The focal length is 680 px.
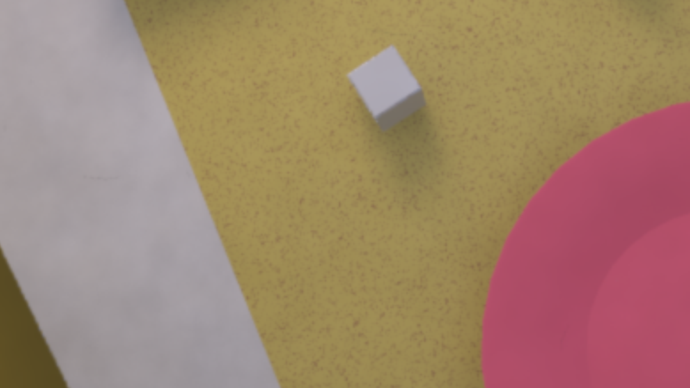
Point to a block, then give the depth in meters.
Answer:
(387, 87), 0.342 meters

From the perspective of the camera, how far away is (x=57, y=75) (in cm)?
41.4

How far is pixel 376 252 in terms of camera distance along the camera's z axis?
35.8cm

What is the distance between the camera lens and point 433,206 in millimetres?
355

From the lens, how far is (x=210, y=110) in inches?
15.37

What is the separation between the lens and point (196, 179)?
15.20 inches

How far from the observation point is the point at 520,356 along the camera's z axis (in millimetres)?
319

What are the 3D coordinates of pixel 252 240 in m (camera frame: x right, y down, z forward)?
(-0.050, 0.025, 0.373)

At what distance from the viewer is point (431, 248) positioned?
1.155 ft

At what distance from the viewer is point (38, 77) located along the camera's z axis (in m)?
0.417

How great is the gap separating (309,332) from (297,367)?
0.020m

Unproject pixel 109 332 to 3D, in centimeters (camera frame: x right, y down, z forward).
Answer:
(-12.9, 7.7, 38.2)

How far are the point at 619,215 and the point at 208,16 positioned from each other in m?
0.252
